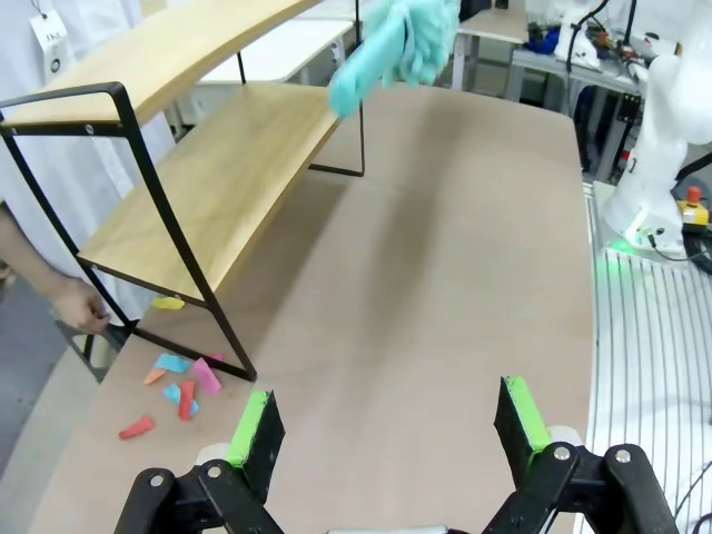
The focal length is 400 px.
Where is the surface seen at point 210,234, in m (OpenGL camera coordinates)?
(-0.148, 0.040, -0.383)

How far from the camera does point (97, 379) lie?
1282 millimetres

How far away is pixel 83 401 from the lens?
1.278 metres

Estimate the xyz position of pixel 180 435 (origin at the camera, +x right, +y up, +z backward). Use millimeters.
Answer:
(-207, -186, -409)

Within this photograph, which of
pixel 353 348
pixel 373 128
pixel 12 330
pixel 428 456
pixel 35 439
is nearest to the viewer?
pixel 428 456

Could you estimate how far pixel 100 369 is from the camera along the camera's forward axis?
1.284 meters

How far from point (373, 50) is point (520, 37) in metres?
1.670

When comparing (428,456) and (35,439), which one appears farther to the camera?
(35,439)

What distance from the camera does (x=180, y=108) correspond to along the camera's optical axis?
2.226 metres

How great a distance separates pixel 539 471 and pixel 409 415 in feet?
1.163

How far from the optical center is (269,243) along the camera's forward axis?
0.595m

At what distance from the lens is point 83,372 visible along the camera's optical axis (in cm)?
136.1

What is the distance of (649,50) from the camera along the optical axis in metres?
1.652

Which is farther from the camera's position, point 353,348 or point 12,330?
point 12,330

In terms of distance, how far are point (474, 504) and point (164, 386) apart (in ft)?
1.258

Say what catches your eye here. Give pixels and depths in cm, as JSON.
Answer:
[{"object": "shelf", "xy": [223, 178], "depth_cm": 43.7}, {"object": "duster", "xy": [389, 50], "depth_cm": 26.7}]

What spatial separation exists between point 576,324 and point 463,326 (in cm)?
15.9

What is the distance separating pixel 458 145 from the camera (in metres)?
0.742
